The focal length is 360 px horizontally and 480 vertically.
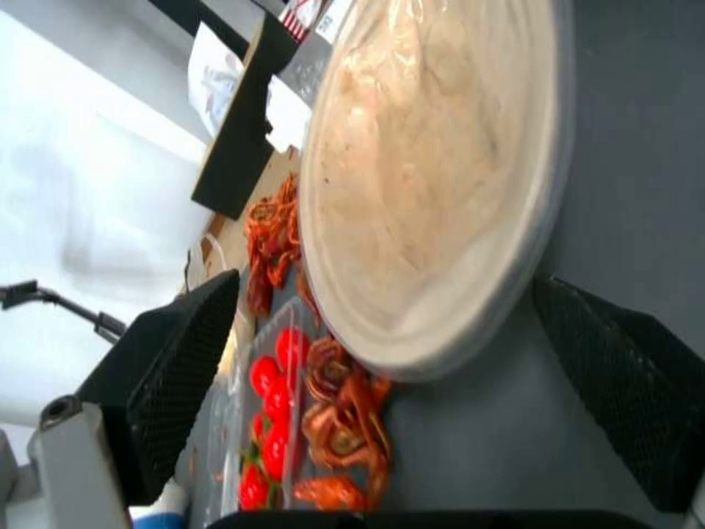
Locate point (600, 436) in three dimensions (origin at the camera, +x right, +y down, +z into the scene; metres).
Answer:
(0.093, 0.049, 0.134)

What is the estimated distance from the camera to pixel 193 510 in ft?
1.483

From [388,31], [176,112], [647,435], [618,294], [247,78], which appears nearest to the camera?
[647,435]

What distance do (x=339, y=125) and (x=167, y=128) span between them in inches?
19.87

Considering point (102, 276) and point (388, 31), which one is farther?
point (102, 276)

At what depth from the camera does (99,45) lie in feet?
1.916

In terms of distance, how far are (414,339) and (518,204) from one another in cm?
5.4

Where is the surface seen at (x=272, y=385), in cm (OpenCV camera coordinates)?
(-6.3, 6.9, 27.5)

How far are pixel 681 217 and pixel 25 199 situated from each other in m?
0.909

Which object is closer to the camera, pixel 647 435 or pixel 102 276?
pixel 647 435

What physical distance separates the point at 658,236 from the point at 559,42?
0.068 m

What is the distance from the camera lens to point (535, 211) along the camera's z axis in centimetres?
11.4

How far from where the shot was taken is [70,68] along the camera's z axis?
0.541 metres

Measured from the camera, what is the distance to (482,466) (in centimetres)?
16.7

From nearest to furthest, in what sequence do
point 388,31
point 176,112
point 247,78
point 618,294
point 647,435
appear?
1. point 647,435
2. point 618,294
3. point 388,31
4. point 247,78
5. point 176,112

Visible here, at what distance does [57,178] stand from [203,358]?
0.752m

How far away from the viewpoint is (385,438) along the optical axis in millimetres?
206

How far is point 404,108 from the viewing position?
0.678 ft

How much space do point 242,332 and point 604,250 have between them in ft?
1.085

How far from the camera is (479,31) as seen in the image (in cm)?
16.4

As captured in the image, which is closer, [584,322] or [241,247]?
[584,322]

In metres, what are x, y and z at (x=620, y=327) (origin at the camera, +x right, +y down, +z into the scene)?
(0.065, 0.011, 0.086)

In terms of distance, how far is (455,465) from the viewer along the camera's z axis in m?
0.179
